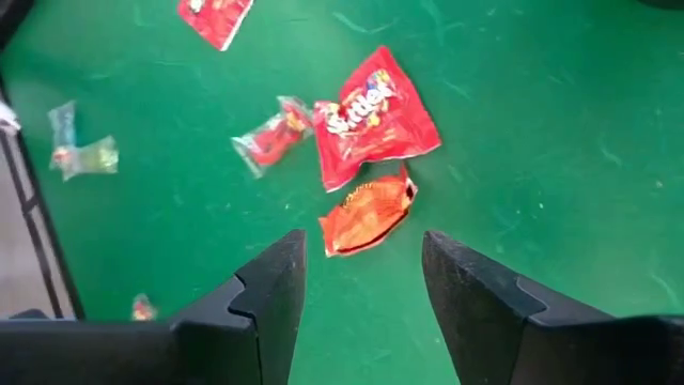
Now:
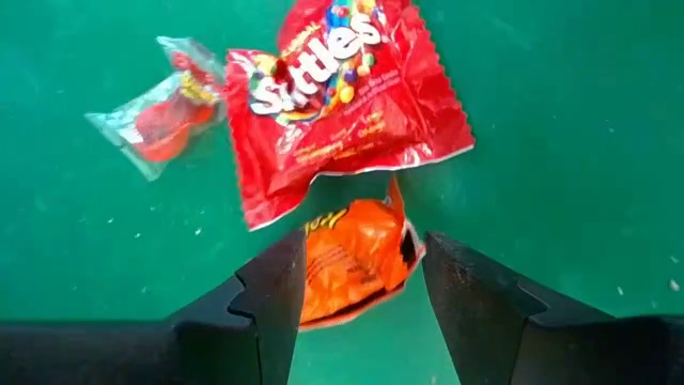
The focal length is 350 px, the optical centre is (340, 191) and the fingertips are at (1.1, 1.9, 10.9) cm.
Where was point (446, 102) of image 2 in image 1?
[426, 123]
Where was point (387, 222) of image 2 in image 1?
[399, 182]
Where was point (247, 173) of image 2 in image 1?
[325, 163]
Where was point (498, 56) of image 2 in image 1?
[451, 100]
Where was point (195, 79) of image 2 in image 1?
[294, 116]
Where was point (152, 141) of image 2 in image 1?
[265, 152]
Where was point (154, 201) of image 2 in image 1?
[260, 189]
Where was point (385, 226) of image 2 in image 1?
[398, 184]
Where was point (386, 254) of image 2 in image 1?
[399, 196]
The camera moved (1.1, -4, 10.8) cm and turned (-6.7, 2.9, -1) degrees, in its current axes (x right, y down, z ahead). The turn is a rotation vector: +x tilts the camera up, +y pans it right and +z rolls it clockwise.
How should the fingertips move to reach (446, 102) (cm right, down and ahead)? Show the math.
Match in image 1: (426, 123)
Lens distortion: small
Corrected for the turn = (426, 123) rotated by (6.7, -2.9, 1) degrees = (411, 82)
Parallax in x = 411 - 446 = -35 px
Pixels from centre = 411 - 340 = 71 px
Depth = (focal length · move right - pixels from centre · move ahead) / parallax = (350 · 1.1 - 71 · 10.8) / (-35) = (385 - 766.8) / (-35) = -381.8 / (-35) = 10.9 cm
Right of the camera = (x - centre x) · depth / focal length = (446 - 340) · 10.9 / 350 = 3.3 cm
Down from the camera = (y - centre y) · depth / focal length = (102 - 191) · 10.9 / 350 = -2.8 cm
From the fingertips = (right, down, depth) - fingertips = (3.3, -2.8, 10.9) - (1.1, 1.9, 10.9) = (2.2, -4.7, 0.0) cm
Between the fingers? no
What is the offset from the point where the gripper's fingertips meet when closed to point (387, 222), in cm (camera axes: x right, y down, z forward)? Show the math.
Match in image 1: (399, 182)
Lens distortion: small
Corrected for the turn = (399, 182) rotated by (6.7, -2.9, 1) degrees = (382, 142)
Parallax in y = 142 - 222 = -80 px
Pixels from centre = 142 - 191 = -49 px
Depth = (focal length · move down - pixels from centre · move ahead) / parallax = (350 · (-4) - (-49) · 10.8) / (-80) = (-1400 - (-529.2)) / (-80) = -870.8 / (-80) = 10.9 cm
Right of the camera = (x - centre x) · depth / focal length = (387 - 340) · 10.9 / 350 = 1.5 cm
Down from the camera = (y - centre y) · depth / focal length = (222 - 191) · 10.9 / 350 = 1.0 cm
From the fingertips = (right, down, depth) - fingertips = (1.5, 1.0, 10.9) - (1.1, 1.9, 10.9) = (0.4, -0.9, 0.0) cm
Between the fingers? yes
